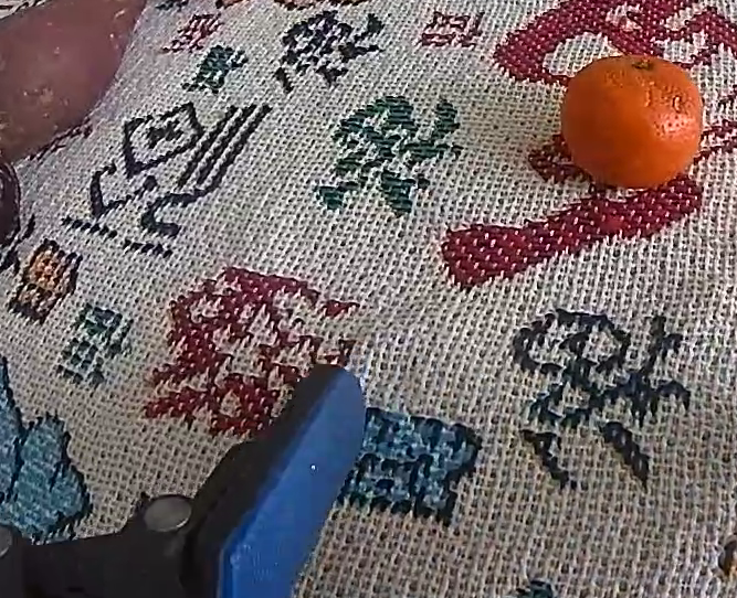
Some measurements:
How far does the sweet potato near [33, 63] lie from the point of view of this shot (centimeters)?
18.6 cm, roughly.
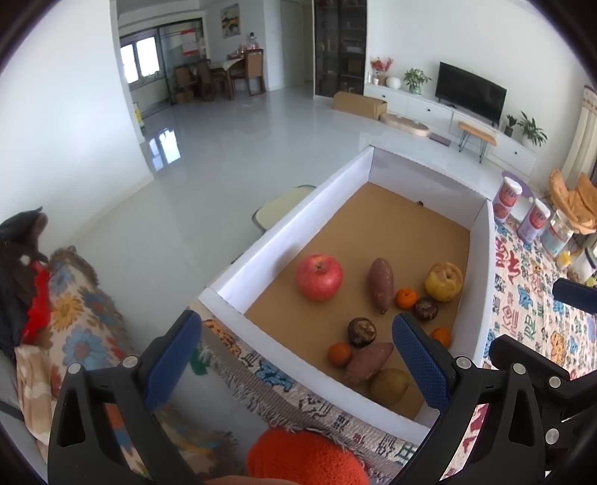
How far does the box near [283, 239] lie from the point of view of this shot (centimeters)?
32.0 cm, roughly.
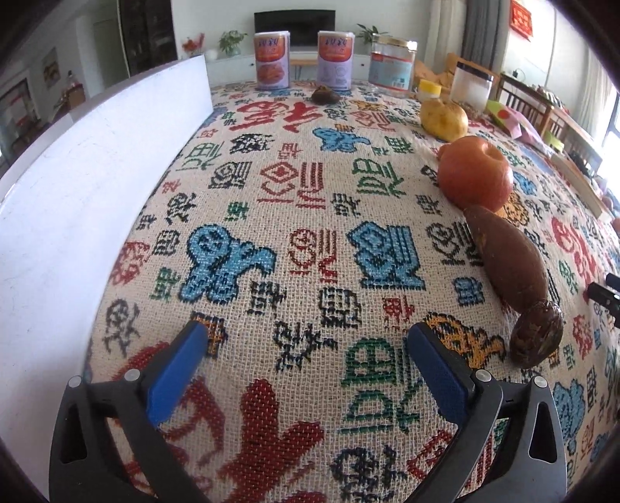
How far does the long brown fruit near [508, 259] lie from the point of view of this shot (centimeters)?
10.4 cm, roughly.
